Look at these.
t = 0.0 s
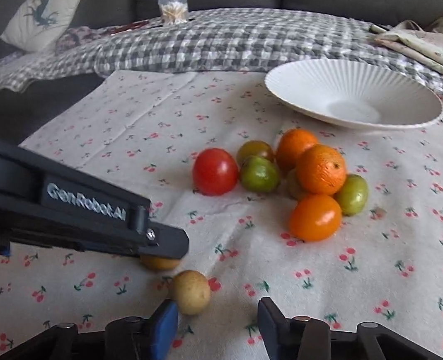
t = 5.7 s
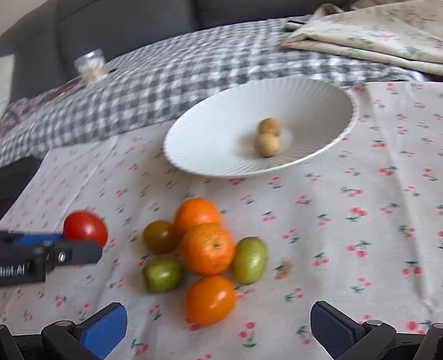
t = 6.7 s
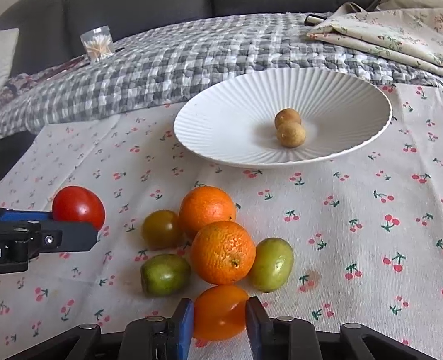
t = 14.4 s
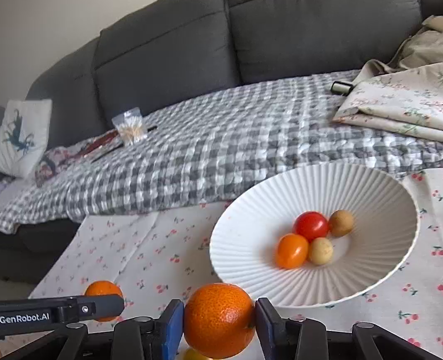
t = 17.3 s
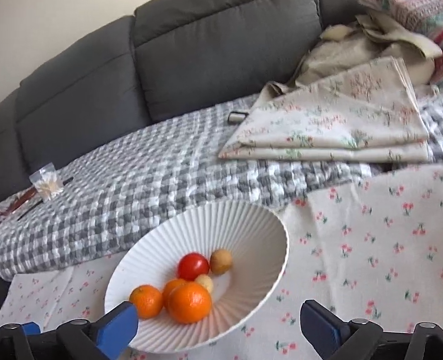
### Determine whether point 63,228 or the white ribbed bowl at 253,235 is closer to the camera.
the white ribbed bowl at 253,235

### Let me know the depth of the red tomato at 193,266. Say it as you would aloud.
thirty-three centimetres

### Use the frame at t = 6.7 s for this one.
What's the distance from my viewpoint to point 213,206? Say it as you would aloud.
twenty-one centimetres

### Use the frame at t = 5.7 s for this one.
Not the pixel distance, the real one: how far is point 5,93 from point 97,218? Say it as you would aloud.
one hundred thirty centimetres

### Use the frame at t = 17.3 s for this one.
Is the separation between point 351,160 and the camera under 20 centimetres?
no

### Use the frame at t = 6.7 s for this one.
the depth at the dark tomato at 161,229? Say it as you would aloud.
twenty-two centimetres

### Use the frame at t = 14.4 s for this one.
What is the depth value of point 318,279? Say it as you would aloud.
twenty-six centimetres

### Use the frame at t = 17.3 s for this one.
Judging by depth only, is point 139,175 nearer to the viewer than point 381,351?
no

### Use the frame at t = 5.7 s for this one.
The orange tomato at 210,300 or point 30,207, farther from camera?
point 30,207

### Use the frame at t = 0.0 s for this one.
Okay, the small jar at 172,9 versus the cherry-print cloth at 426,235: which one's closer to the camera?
the cherry-print cloth

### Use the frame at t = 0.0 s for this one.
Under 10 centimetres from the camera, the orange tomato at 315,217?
no

